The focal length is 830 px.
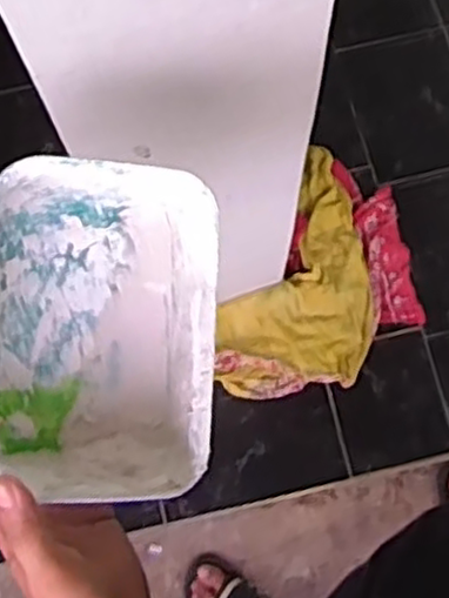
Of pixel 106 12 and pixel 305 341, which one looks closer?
pixel 106 12

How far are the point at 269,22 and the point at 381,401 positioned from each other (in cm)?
86.5

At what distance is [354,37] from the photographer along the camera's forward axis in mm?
1600

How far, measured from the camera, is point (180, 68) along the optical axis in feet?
2.106

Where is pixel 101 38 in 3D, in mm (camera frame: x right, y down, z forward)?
(-86, -182, 567)

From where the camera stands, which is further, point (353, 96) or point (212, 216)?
point (353, 96)

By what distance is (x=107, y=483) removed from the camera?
0.513 m

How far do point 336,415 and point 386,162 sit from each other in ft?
1.602

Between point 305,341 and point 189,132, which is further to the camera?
point 305,341

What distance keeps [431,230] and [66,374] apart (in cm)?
104.6

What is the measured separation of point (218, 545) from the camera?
1.409 m

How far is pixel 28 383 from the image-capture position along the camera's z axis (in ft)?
1.821

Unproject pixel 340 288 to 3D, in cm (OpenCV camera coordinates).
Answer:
(18.9, -1.8, 135.5)

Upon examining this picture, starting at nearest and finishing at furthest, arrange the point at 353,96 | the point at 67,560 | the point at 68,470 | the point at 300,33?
the point at 67,560 → the point at 68,470 → the point at 300,33 → the point at 353,96

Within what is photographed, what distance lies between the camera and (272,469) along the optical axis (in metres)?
1.320

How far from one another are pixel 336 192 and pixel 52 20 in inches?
36.06

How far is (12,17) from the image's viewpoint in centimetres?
52.4

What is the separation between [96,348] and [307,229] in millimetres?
848

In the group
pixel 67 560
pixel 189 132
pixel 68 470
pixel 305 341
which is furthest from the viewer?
pixel 305 341

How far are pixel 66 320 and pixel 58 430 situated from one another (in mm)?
72

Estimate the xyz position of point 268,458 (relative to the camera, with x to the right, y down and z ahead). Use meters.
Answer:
(0.069, 0.246, 1.323)

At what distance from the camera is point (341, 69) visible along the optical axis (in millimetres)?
1484

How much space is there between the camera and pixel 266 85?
27.37 inches
